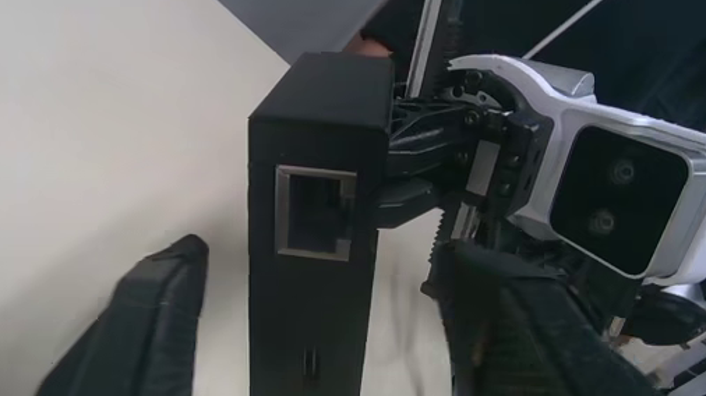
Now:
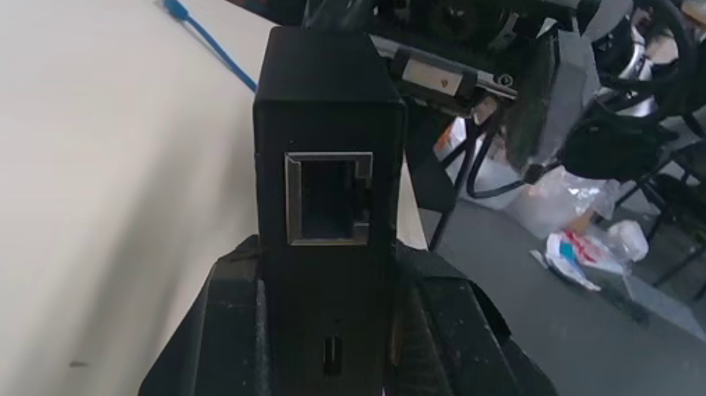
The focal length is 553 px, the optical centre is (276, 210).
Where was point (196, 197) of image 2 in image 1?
hidden
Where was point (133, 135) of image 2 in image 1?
[219, 174]
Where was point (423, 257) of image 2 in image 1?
on the gripper
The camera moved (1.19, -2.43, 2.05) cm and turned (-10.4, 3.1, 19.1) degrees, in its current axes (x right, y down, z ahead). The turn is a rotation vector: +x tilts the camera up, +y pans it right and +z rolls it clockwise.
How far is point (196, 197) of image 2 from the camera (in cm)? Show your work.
Match in image 1: hidden, so can't triangulate
Depth ≈ 28.7 cm
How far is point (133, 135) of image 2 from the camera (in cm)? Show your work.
Match in image 1: (219, 174)
Lens distortion: small
Without the rotation = (219, 174) rotated by (10.4, -3.1, -19.1) degrees = (161, 99)
Shift in y = 99 − 135 = -36 px
Pixels from centre = 99 − 210 = -111 px
Depth = (focal length × move down − pixels from centre × move ahead) / shift = (553 × (-2.43) − (-111) × 2.05) / (-36) = (-1343.79 − (-227.55)) / (-36) = -1116.24 / (-36) = 31.0 cm
